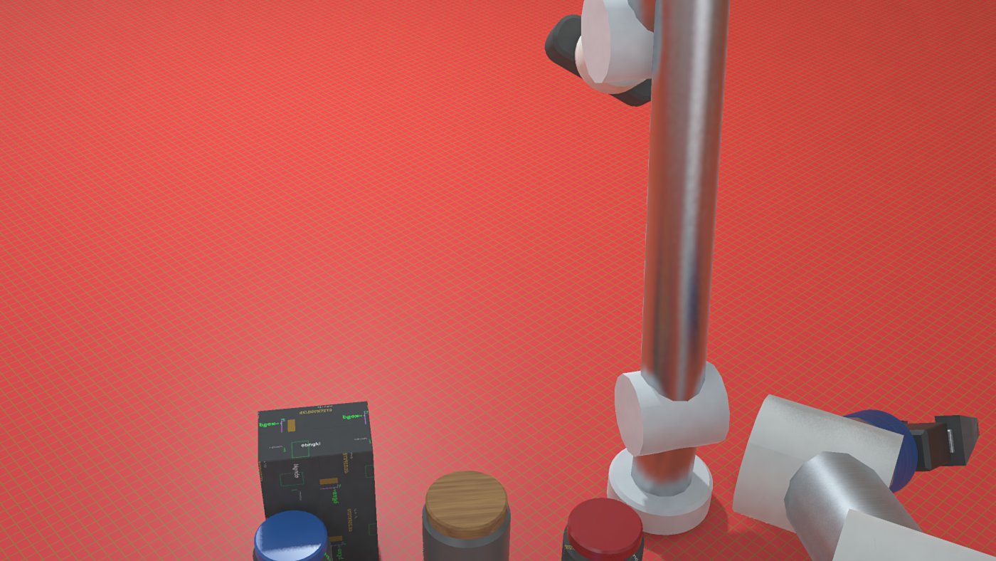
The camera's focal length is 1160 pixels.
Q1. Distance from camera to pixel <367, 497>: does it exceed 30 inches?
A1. Yes.

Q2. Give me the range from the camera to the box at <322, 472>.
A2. Roughly 41 inches.

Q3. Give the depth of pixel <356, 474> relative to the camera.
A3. Roughly 41 inches.

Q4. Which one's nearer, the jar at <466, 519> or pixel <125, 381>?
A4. The jar at <466, 519>.

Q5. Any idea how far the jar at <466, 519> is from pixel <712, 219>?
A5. Roughly 13 inches.

